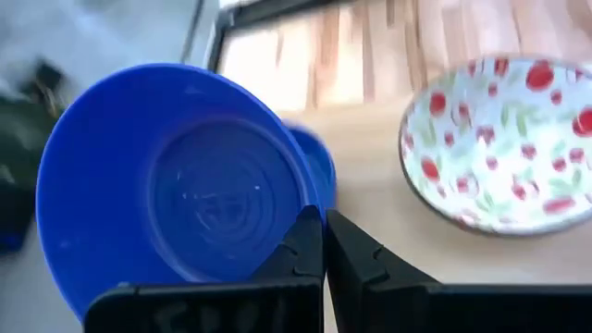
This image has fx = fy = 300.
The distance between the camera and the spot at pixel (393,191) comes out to 26.8 cm.
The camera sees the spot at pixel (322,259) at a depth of 7.0 cm.
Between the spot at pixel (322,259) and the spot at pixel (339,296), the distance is 2.0 cm.
